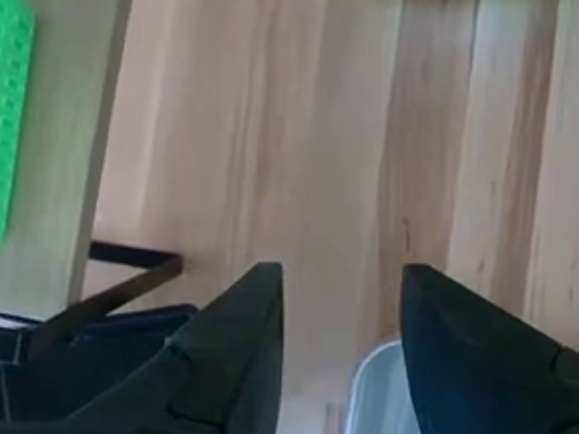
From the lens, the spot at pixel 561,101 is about 36.3 centimetres away.
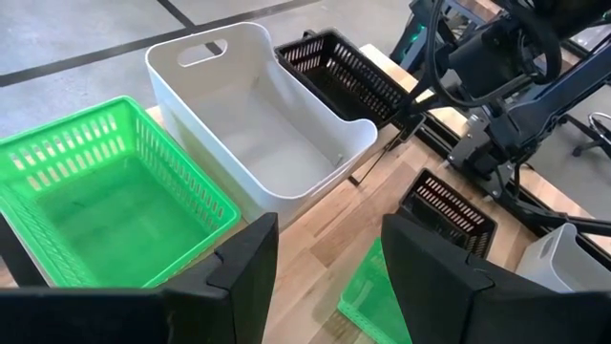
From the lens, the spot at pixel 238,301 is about 6.2 centimetres away.
